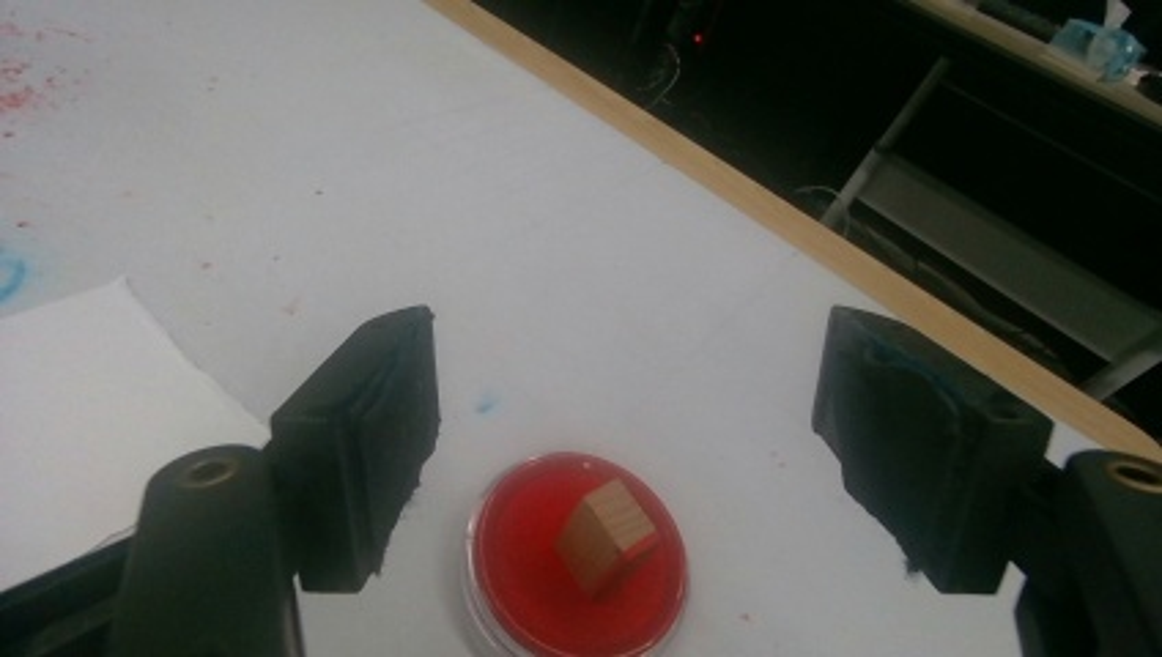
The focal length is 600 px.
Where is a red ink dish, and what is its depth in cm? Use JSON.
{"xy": [538, 620], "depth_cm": 18.5}
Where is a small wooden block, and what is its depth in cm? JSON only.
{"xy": [607, 540], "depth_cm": 17.6}
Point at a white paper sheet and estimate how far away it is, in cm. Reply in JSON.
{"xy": [110, 406], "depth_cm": 20.7}
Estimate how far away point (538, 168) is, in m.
0.394
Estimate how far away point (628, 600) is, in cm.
19.8
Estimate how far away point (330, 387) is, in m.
0.073
